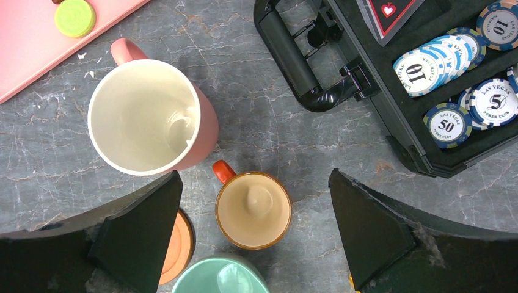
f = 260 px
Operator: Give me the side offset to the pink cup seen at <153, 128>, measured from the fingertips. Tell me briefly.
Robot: Close to 9.9 cm to the left.
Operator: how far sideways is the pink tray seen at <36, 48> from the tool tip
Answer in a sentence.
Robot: I'd say 25.2 cm to the left.
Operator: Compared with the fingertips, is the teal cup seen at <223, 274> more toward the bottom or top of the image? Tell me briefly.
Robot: The teal cup seen at <223, 274> is closer to the bottom edge than the fingertips.
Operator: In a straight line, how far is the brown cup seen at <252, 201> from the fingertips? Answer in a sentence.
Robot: It measures 12.7 cm.
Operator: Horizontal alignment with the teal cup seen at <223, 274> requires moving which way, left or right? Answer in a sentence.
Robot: Pretty sure it's left.
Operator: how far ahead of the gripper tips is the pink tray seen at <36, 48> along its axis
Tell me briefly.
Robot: 19.6 cm or so.
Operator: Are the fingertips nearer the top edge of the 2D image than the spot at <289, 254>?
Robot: Yes.
